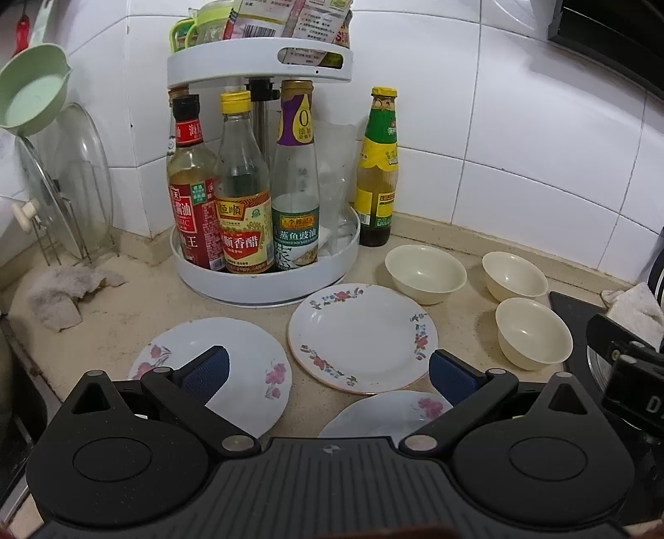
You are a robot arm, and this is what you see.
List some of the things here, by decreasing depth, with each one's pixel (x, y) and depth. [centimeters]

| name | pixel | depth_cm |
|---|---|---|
| cream bowl | [426, 274] | 45.2 |
| glass sauce bottle | [377, 170] | 45.2 |
| cream bowl | [508, 275] | 45.0 |
| cream bowl | [531, 336] | 35.6 |
| white floral plate | [358, 338] | 35.5 |
| glass sauce bottle | [295, 202] | 35.1 |
| glass sauce bottle | [175, 92] | 31.0 |
| glass sauce bottle | [242, 193] | 30.8 |
| glass sauce bottle | [191, 171] | 30.6 |
| white floral plate | [255, 394] | 28.2 |
| white floral plate | [396, 415] | 26.3 |
| seasoning packet | [321, 20] | 23.6 |

